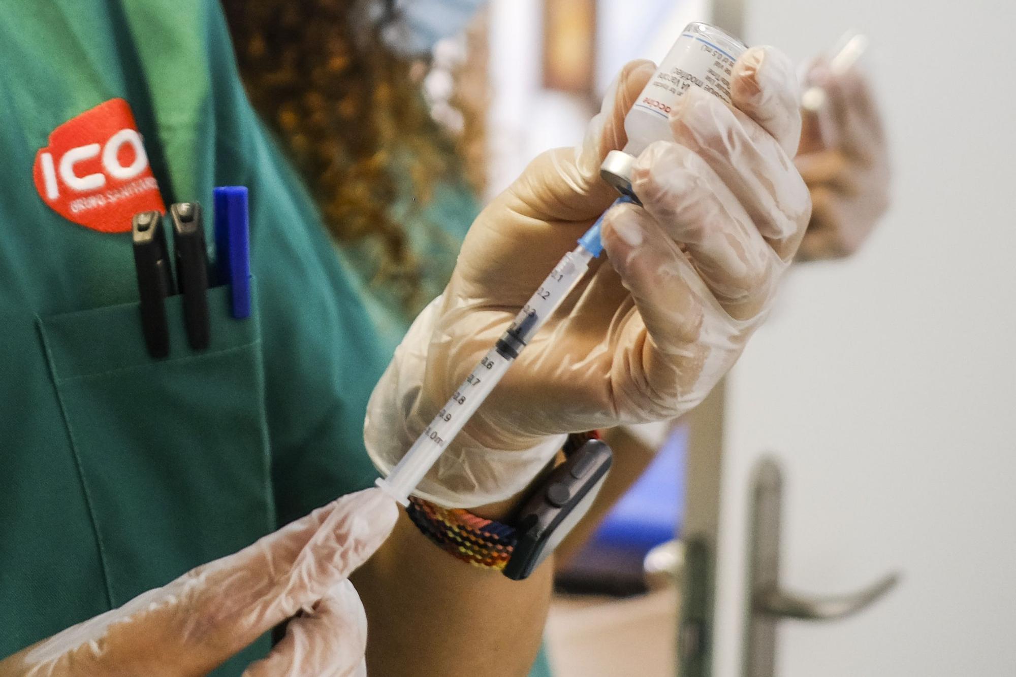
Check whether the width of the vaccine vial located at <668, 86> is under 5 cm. yes
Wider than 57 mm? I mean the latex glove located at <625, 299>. yes
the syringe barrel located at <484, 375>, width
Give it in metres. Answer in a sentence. The physical width of the syringe barrel located at <484, 375> comes out to 0.007 m.
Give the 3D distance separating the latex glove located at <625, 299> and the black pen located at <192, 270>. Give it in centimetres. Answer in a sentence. Measured in 3D, the distance from the latex glove located at <625, 299> to the black pen located at <192, 270> is 12.6 cm.
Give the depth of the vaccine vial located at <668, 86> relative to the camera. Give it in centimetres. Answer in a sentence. The vaccine vial located at <668, 86> appears at a camera distance of 32.0 cm.
